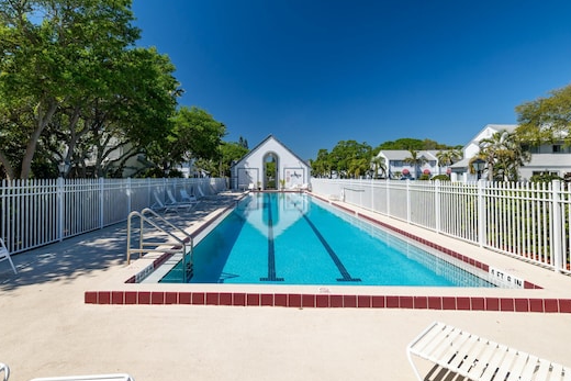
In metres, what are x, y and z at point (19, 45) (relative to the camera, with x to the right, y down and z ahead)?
(-7.74, -4.21, 9.12)

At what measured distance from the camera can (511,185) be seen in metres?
5.63

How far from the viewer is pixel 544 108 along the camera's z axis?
26.4 m

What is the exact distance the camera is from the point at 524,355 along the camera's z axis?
2.19m

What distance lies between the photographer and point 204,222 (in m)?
9.73

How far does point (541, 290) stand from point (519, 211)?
2.02m

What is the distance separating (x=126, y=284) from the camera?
3999 mm

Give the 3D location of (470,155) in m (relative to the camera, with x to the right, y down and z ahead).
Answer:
(22.98, -4.35, 38.98)

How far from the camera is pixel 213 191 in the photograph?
26.3 metres

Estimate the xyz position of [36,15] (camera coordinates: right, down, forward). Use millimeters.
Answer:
(-8421, -5906, 10618)

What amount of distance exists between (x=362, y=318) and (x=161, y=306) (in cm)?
231

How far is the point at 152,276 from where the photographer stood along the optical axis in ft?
16.0

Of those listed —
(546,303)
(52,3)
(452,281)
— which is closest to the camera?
(546,303)

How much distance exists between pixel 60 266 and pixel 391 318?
5.27 meters

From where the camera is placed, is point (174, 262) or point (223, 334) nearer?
point (223, 334)

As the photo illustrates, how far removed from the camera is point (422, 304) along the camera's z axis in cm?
365

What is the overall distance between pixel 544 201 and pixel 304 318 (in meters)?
4.30

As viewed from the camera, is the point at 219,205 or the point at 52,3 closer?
the point at 52,3

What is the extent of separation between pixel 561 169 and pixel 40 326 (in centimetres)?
3968

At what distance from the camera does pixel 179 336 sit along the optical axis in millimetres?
2956

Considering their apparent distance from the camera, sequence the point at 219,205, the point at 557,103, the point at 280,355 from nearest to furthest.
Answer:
the point at 280,355 → the point at 219,205 → the point at 557,103

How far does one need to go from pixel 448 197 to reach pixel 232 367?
263 inches

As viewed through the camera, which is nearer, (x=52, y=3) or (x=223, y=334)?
(x=223, y=334)
